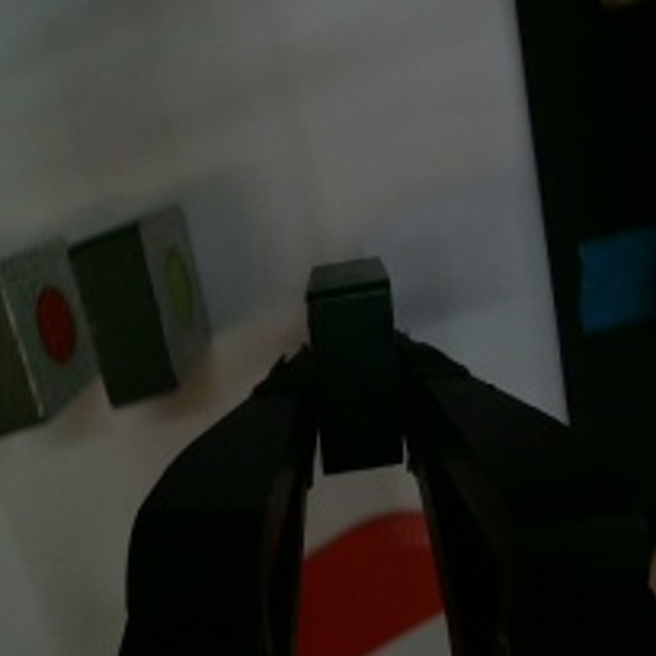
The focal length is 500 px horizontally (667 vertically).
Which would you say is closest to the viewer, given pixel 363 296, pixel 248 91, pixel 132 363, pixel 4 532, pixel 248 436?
pixel 248 436

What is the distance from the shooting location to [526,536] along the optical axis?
71 millimetres

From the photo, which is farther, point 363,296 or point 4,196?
point 4,196

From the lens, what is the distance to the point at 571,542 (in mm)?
71

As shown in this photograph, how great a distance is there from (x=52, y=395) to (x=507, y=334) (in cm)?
14.5

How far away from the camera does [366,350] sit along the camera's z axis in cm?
11.9

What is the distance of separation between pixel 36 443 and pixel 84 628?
59mm

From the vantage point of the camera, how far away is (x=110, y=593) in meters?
0.193

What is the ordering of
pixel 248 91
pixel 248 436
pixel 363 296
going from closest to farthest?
1. pixel 248 436
2. pixel 363 296
3. pixel 248 91

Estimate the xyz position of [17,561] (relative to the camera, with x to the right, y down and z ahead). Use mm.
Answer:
(-117, 66, 191)

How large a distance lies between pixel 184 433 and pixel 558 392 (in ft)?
0.438

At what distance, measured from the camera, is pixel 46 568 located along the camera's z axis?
191mm

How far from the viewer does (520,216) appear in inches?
6.53

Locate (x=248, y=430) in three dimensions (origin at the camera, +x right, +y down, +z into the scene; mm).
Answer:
(-15, 15, 96)

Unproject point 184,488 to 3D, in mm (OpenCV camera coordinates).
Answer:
(-23, 19, 80)

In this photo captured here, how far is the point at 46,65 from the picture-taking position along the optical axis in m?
0.157

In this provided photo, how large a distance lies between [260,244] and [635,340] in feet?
0.436

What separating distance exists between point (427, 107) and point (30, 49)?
0.127 meters

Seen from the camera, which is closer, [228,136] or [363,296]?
[363,296]

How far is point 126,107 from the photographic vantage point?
16.0 centimetres

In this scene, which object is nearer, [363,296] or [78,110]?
[363,296]

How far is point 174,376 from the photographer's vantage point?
5.38 inches

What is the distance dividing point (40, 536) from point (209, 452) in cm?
13.8
